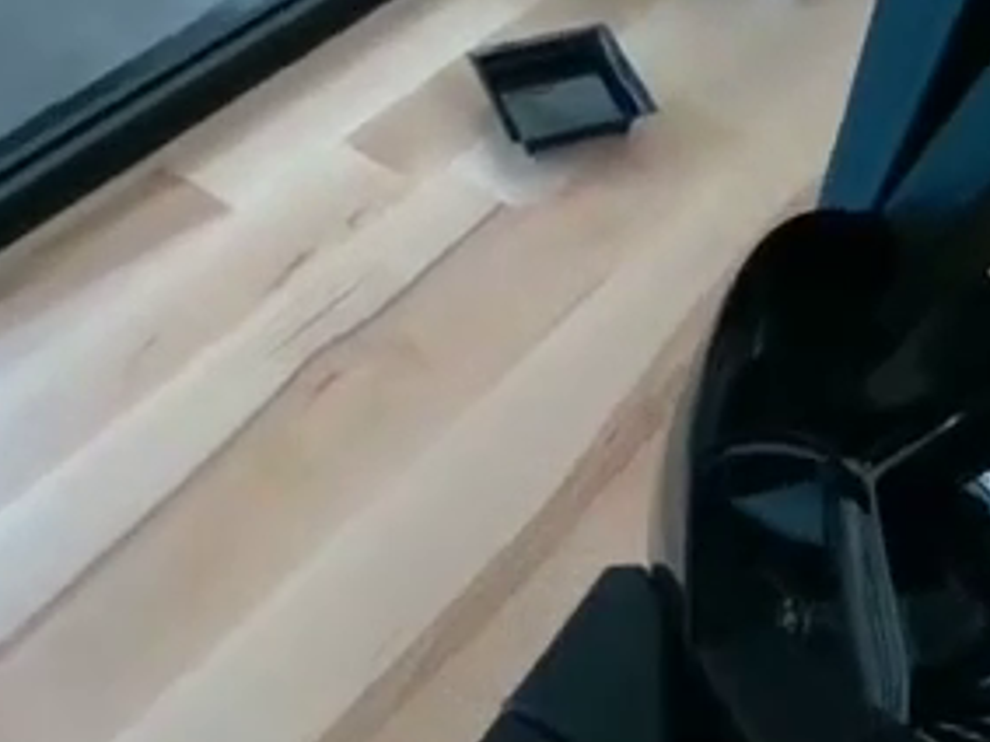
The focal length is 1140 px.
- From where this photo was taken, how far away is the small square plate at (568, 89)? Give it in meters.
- I'd estimate 0.471 meters.
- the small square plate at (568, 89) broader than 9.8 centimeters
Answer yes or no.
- No
